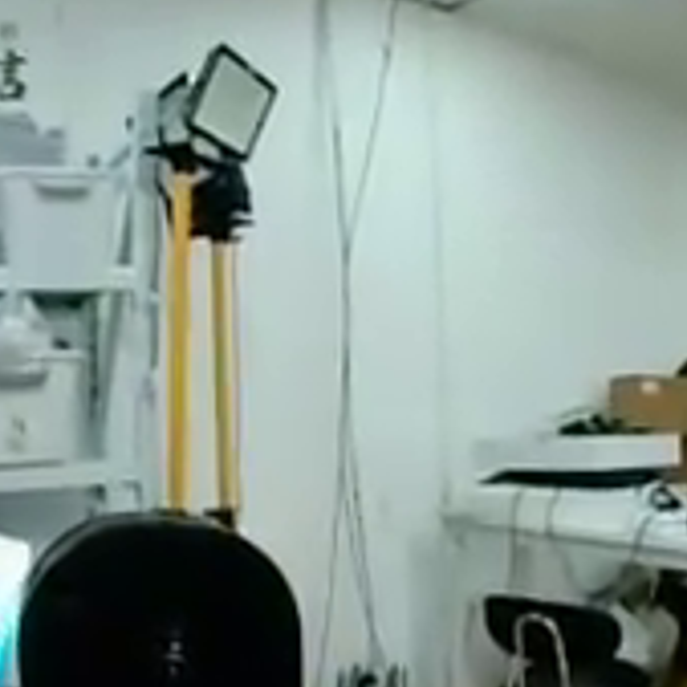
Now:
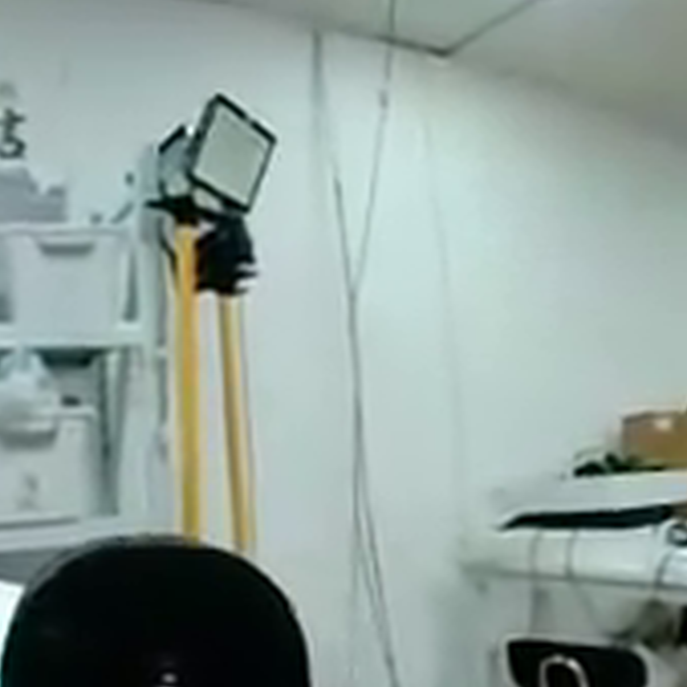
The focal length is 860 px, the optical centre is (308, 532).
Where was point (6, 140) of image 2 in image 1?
[6, 81]
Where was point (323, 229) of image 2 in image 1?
[320, 177]
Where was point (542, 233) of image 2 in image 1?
[539, 192]
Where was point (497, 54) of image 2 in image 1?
[503, 12]
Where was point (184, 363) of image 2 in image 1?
[176, 308]
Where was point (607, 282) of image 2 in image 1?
[601, 244]
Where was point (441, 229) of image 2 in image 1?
[437, 184]
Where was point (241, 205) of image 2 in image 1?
[239, 153]
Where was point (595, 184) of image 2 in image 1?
[594, 146]
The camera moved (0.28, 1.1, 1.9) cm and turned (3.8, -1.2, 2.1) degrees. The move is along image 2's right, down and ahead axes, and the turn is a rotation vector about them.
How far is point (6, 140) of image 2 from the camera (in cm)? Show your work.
Same point in image 1: (6, 81)
Lens distortion: too large to triangulate
Estimated depth ≈ 209.4 cm
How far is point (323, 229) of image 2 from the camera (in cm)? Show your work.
Same point in image 1: (320, 177)
Lens distortion: too large to triangulate
Estimated depth ≈ 252.8 cm
